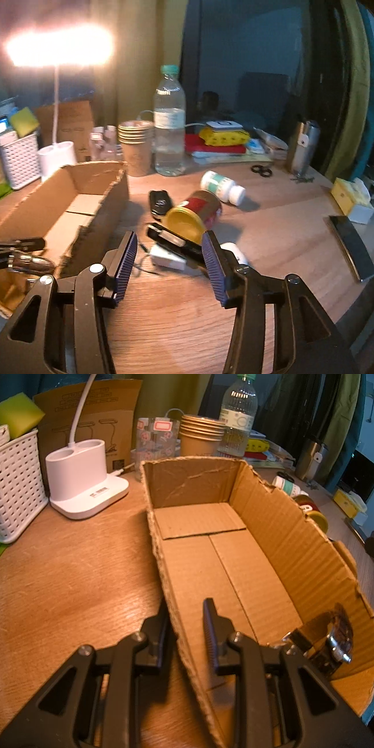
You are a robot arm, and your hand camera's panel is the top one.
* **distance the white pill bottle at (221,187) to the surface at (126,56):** 42.1 cm
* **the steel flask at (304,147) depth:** 37.8 cm
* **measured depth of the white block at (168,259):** 18.6 cm
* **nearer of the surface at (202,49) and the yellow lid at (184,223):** the yellow lid at (184,223)
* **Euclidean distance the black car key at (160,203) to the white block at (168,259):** 10.9 cm
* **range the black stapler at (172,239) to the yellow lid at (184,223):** 3.4 cm
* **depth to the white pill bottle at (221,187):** 30.0 cm
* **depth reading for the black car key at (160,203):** 27.7 cm
